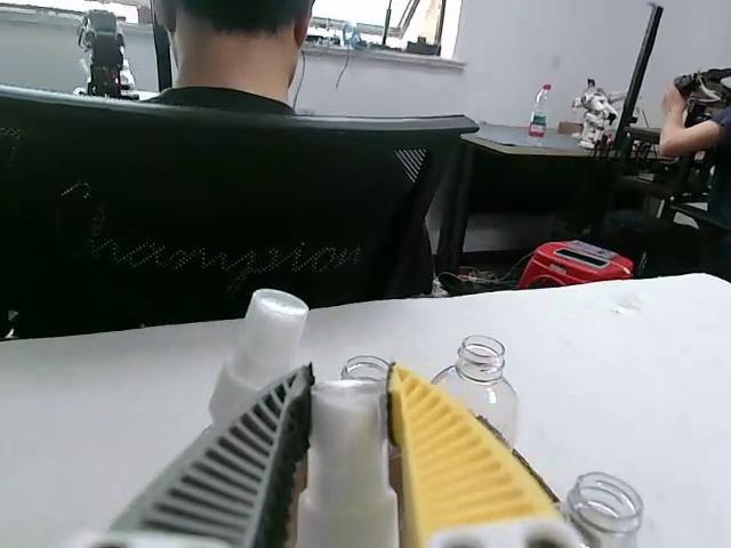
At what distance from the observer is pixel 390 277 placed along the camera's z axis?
2.040 feet

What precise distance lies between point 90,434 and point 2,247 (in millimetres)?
284

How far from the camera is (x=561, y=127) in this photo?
7.175ft

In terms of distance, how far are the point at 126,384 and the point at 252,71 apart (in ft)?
1.069

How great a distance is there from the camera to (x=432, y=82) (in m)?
2.074

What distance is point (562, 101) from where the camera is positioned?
2.269 m

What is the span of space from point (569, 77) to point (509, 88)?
283mm

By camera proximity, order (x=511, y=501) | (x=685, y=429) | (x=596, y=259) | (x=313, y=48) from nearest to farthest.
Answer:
(x=511, y=501) → (x=685, y=429) → (x=596, y=259) → (x=313, y=48)

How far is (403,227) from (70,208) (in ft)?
1.081

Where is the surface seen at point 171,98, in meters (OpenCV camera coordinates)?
(-0.188, -0.169, 0.496)

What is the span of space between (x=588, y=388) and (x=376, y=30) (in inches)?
73.92

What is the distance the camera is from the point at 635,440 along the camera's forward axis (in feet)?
1.119

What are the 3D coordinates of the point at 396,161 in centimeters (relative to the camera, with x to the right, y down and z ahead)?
(2.8, -11.1, 50.3)

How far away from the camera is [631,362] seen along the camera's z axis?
1.411ft

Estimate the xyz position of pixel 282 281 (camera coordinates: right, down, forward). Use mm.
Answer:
(-91, 6, 548)

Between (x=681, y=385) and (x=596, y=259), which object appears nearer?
(x=681, y=385)

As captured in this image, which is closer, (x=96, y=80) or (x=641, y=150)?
(x=96, y=80)

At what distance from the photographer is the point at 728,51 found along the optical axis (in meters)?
2.344

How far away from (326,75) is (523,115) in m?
0.893

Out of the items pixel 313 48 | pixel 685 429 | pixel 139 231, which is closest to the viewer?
pixel 685 429

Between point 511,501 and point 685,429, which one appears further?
point 685,429

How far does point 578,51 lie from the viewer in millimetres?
2198

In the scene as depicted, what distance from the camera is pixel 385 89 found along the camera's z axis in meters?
2.024
